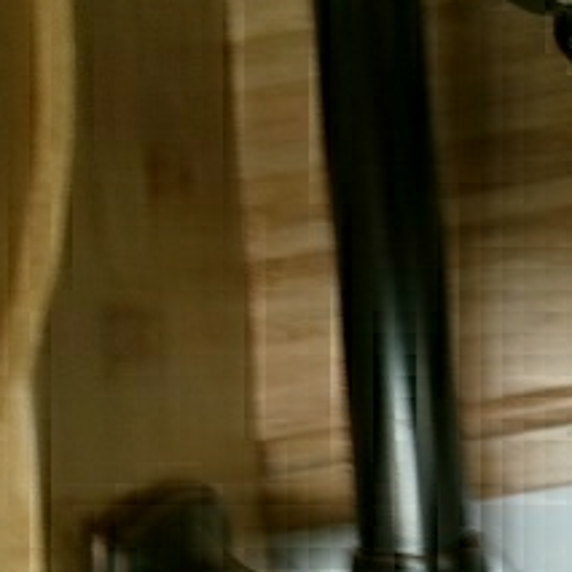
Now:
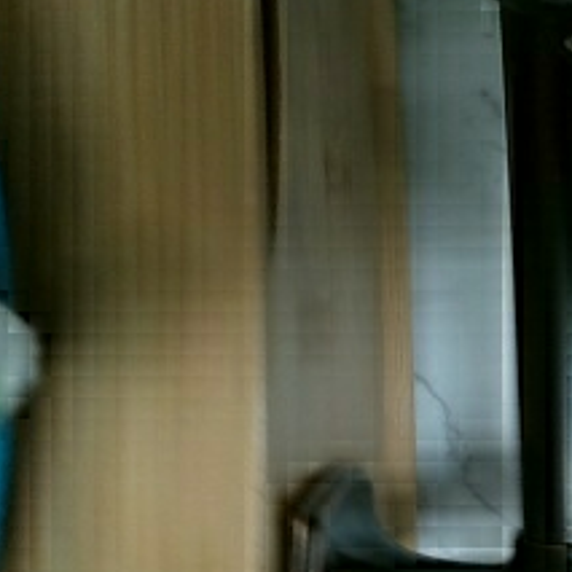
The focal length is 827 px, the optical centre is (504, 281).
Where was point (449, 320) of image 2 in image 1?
out of view
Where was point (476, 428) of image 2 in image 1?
out of view
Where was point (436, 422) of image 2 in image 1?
out of view
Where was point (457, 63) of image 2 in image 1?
out of view
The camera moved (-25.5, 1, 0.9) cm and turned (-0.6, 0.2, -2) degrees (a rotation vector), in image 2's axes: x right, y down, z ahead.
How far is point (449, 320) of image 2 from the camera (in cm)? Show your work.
Same point in image 1: out of view, so can't triangulate
Depth by eye ≈ 25.3 cm
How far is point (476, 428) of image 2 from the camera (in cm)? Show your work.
Same point in image 1: out of view, so can't triangulate
Depth by eye ≈ 25.1 cm
